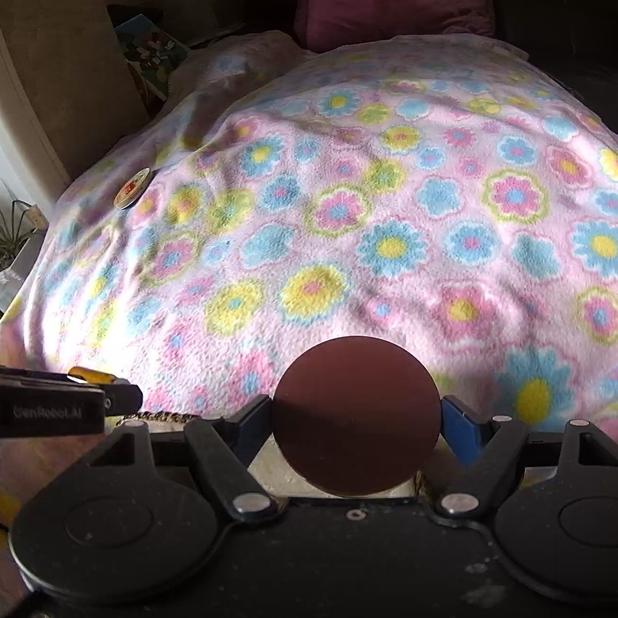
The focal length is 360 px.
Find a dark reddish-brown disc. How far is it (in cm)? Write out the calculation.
Position in the image: (357, 406)
Endpoints: (272, 416), (440, 416)
Size in pixels = 440 - 272 = 168 px
Actual size: about 6.4 cm
Distance = focal length * actual size / size in pixels = 360 * 6.4 / 168 = 13.7 cm
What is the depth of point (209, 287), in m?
0.294
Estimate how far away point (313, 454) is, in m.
0.125
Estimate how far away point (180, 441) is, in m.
0.082
